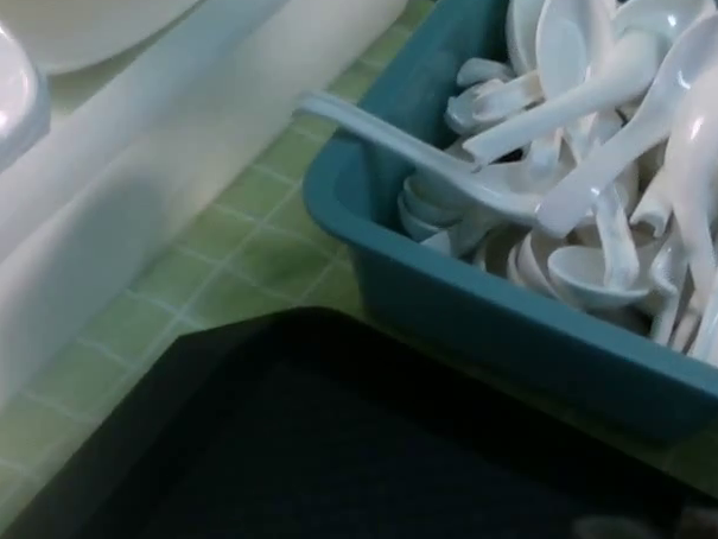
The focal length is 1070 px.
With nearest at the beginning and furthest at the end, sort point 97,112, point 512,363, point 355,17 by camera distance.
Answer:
1. point 97,112
2. point 512,363
3. point 355,17

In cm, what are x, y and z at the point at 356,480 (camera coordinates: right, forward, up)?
(-0.1, 49.2, -9.7)

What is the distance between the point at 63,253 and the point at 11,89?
81 millimetres

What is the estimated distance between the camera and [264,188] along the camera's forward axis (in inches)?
24.28

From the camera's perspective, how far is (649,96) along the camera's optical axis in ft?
1.753

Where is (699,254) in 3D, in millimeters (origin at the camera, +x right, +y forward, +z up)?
(148, 488, 6)

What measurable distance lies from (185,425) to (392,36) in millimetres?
335

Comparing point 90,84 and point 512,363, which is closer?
point 512,363

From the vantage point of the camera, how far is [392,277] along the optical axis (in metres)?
0.500

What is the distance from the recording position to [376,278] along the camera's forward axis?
0.509m

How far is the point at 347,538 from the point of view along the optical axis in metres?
0.472

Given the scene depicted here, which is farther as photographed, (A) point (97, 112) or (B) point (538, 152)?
(B) point (538, 152)

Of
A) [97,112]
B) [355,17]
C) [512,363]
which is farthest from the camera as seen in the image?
[355,17]

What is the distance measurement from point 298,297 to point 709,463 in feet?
0.705

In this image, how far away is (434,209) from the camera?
1.753 ft

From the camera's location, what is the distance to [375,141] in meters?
0.503

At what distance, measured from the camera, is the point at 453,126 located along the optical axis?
1.877ft

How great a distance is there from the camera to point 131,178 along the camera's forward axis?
1.589ft

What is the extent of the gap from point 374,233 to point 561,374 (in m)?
0.109

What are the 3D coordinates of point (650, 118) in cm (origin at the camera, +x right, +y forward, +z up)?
(13.6, 52.5, 7.1)

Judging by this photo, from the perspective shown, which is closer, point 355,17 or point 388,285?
point 388,285

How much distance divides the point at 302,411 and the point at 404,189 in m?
0.120

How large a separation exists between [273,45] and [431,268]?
0.165 m
